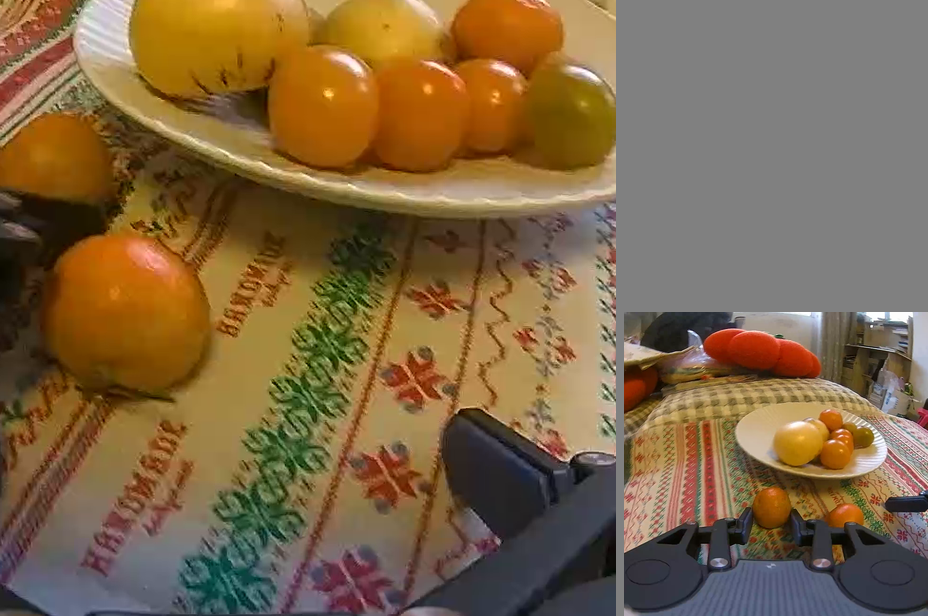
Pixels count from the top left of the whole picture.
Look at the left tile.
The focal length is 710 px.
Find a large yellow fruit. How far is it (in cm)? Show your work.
Pixel: (218, 27)
Endpoints: (129, 41), (306, 7)
Size in the image = √((306 - 129)² + (41 - 7)²) = 180 px
Actual size ≈ 5.3 cm
Depth = focal length × actual size / size in the image = 710 × 5.3 / 180 = 20.9 cm
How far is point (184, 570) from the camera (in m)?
0.133
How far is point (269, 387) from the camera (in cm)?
17.0
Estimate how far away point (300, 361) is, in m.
0.175
